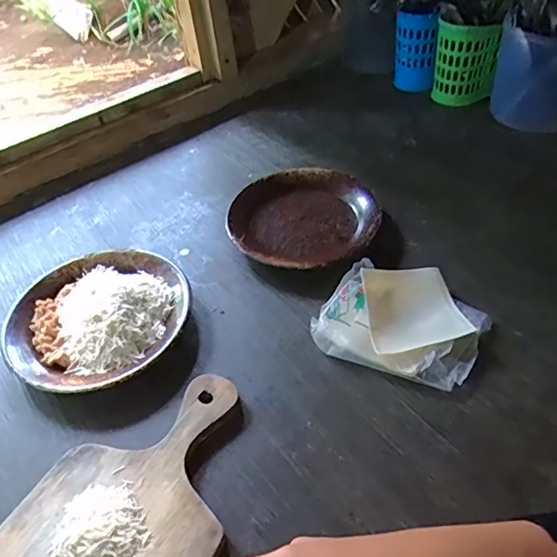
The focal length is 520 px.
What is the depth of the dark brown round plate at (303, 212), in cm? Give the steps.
Edge pixels: (225, 218), (382, 218)
Physical span ~ 19.4 cm
Apparent span = 382 - 225 = 157 px
Depth = focal length * physical span / apparent span = 520 * 19.4 / 157 = 64.3 cm
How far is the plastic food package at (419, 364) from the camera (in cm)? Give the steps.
Edge pixels: (328, 298), (475, 362)
Physical span ~ 16.2 cm
Apparent span = sqrt((475 - 328)**2 + (362 - 298)**2) = 160 px
Depth = focal length * physical span / apparent span = 520 * 16.2 / 160 = 52.6 cm
